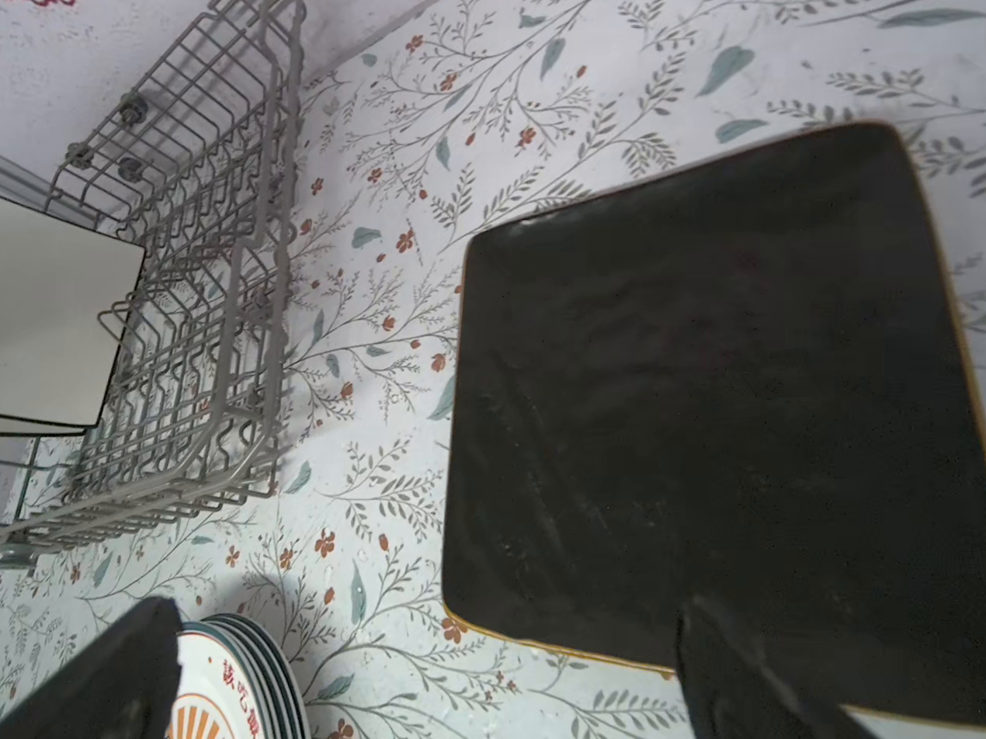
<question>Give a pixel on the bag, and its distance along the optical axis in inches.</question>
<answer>I can't spot any bag.</answer>
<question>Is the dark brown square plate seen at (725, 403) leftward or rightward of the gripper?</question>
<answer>Right.</answer>
